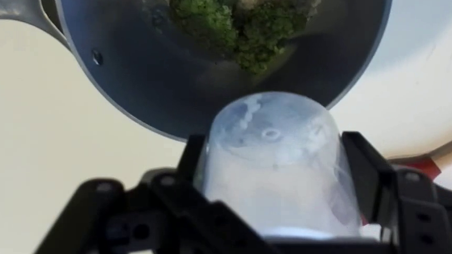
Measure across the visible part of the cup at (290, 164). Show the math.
Actual size: about 5.6 cm
Endpoints: (198, 164), (348, 164)
Size in pixels = 348 - 198 = 150 px
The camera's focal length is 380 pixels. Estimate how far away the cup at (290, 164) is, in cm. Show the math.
Depth = focal length * actual size / size in pixels = 380 * 5.6 / 150 = 14.2 cm
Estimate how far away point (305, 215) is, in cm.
12.2
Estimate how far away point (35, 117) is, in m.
0.44
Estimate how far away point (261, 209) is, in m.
0.12
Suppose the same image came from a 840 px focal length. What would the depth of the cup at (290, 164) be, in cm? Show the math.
Depth = focal length * actual size / size in pixels = 840 * 5.6 / 150 = 31.4 cm
